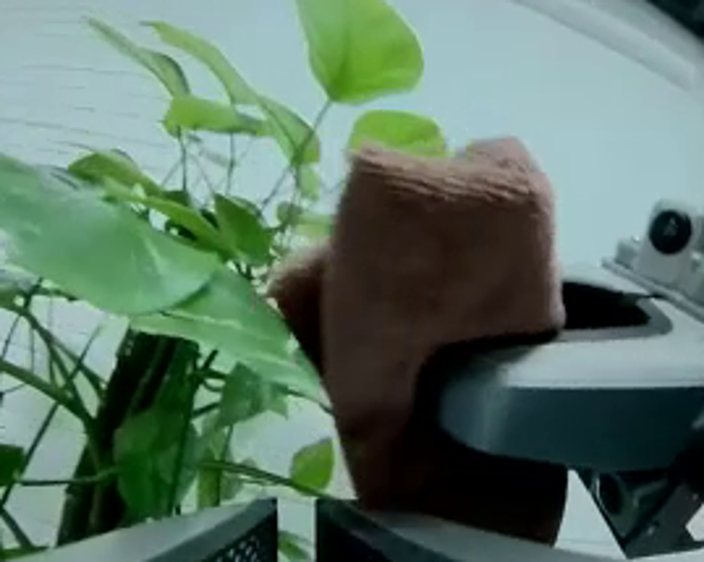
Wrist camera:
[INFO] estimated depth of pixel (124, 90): 84 centimetres
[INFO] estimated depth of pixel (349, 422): 9 centimetres
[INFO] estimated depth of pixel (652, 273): 14 centimetres
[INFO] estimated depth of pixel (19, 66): 80 centimetres
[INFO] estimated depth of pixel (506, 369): 9 centimetres
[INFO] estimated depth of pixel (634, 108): 124 centimetres
